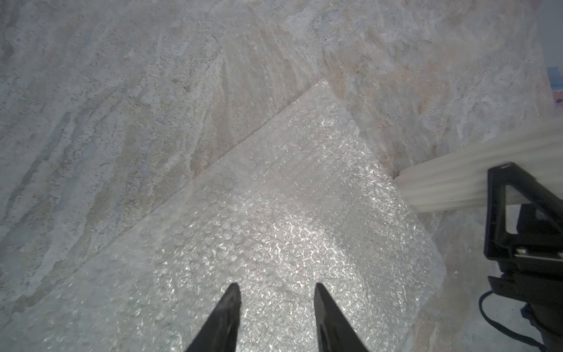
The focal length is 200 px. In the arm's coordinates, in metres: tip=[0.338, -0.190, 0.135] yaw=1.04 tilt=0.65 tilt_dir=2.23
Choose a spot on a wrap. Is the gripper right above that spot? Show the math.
Wrap: at (274, 213)
Where the gripper would land: (246, 244)
Gap right in the image ≈ 0.030 m
Gap up in the image ≈ 0.030 m
Image right, in the arm's axes = (cos(yaw), sin(yaw)) = (cos(1.04), sin(1.04)) = (0.506, 0.862)
Image up, in the arm's axes = (-sin(yaw), cos(yaw)) = (-0.862, 0.506)
Move = gap right × image right + gap up × image up = 0.030 × (0.506, 0.862) + 0.030 × (-0.862, 0.506) = (-0.011, 0.041) m
Goal = tip + move = (0.338, -0.190) + (-0.011, 0.041) = (0.327, -0.149) m
Length of the move = √((-0.011)² + 0.041²) = 0.042 m
Lined up (within 0.02 m)? 0.042 ≥ 0.02, so no
